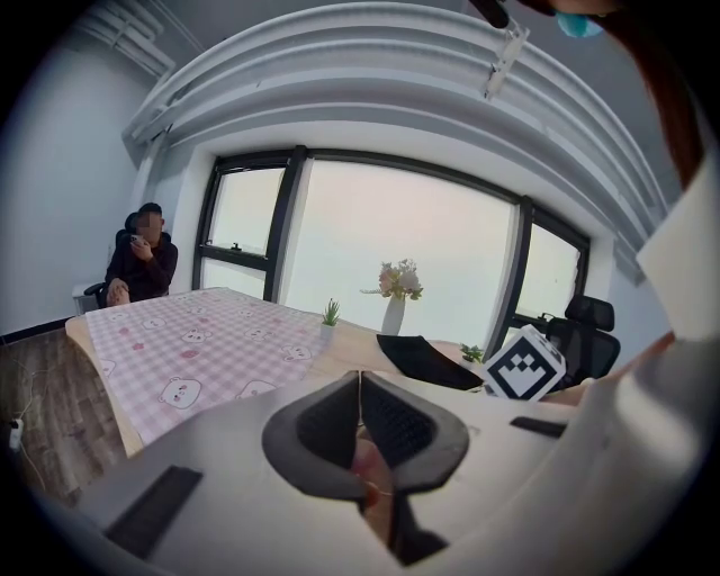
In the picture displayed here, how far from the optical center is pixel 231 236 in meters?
1.258

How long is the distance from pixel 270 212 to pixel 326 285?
2.394 ft

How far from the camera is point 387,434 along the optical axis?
0.076 m

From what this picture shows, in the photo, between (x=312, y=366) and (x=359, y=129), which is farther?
(x=359, y=129)

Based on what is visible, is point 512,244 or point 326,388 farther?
point 512,244

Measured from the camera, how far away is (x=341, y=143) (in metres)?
0.939

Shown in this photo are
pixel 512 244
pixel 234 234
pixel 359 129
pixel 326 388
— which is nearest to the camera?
pixel 326 388

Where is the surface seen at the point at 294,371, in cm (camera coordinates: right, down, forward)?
(-16.1, 20.8, 37.9)

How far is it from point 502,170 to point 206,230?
93.06 inches

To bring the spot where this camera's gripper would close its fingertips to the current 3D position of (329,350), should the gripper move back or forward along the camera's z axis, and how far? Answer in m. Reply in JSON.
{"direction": "forward", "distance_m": 0.410}

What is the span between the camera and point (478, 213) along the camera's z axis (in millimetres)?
999

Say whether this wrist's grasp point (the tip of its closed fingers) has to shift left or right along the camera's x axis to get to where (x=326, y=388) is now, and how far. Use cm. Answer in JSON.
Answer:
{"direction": "left", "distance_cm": 2.6}

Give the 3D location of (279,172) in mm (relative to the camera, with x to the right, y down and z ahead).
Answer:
(-620, -893, 1101)

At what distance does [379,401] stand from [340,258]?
43.88 inches

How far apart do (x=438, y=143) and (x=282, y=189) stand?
1039mm

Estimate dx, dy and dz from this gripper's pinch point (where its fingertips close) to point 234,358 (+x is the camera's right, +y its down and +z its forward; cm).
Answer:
(-32.3, 12.5, 24.5)

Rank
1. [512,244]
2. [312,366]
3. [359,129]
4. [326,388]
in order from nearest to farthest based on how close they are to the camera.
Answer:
[326,388], [312,366], [359,129], [512,244]

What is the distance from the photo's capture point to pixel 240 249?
125.4 centimetres

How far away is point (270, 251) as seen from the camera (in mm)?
1109

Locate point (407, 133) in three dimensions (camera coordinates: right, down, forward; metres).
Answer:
(0.263, -0.843, 0.720)

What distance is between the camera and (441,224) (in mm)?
1044

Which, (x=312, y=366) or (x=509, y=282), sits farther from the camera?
(x=509, y=282)

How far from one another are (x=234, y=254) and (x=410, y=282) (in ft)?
4.585

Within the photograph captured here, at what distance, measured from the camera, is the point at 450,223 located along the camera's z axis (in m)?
1.035

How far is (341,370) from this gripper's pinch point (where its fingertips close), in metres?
0.367

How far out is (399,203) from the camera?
1.062 meters

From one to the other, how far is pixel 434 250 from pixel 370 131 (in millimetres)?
837
